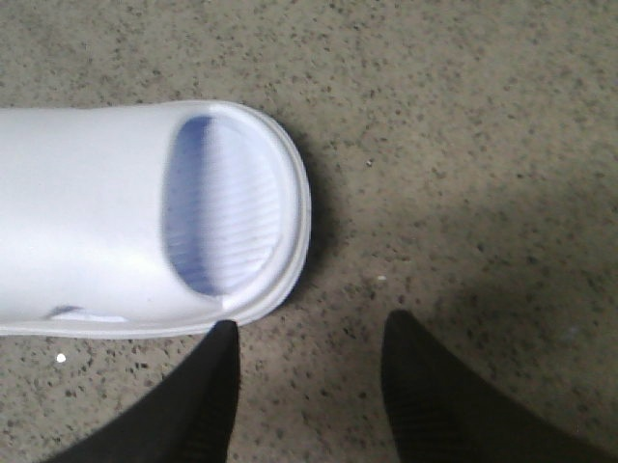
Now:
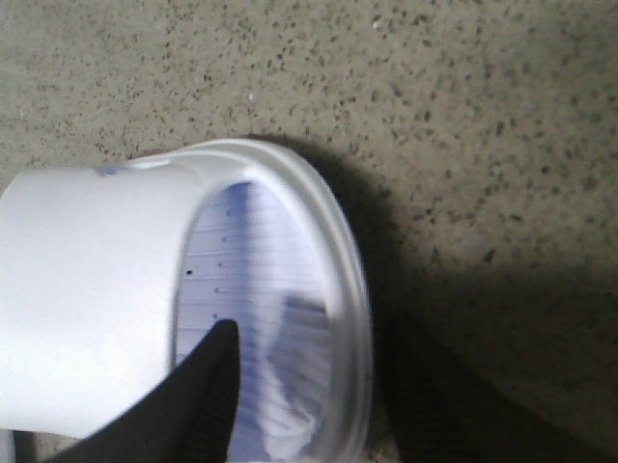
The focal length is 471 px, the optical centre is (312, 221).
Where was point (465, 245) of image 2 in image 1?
[357, 159]
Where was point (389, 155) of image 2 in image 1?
[306, 115]
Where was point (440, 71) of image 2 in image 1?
[337, 68]
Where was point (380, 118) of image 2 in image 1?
[299, 94]
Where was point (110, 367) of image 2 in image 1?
[104, 226]
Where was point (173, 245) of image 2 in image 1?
[163, 143]
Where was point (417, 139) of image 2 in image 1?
[324, 105]
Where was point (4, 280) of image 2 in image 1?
out of view
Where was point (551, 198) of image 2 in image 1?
[403, 128]
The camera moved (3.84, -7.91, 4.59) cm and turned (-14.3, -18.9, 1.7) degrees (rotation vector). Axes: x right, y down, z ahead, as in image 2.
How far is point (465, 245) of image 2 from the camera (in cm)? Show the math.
In image 1: (357, 159)
Lens distortion: small
Corrected for the turn = (357, 159) rotated by (14.3, 18.9, -1.7) degrees = (532, 15)
Parallax in y = 15 - 245 = -230 px
Pixels from centre = 15 - 221 = -206 px
Depth = (focal length · move down - pixels from centre · move ahead) / parallax = (471 · (-7.91) - (-206) · 4.59) / (-230) = (-3725.61 - (-945.54)) / (-230) = -2780.07 / (-230) = 12.1 cm
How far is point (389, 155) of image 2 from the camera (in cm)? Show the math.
In image 1: (306, 115)
Lens distortion: small
Corrected for the turn = (306, 115) rotated by (14.3, 18.9, -1.7) degrees = (469, -32)
Parallax in y = -32 - 155 = -187 px
Pixels from centre = -32 - 221 = -253 px
Depth = (focal length · move down - pixels from centre · move ahead) / parallax = (471 · (-7.91) - (-253) · 4.59) / (-187) = (-3725.61 - (-1161.27)) / (-187) = -2564.34 / (-187) = 13.7 cm
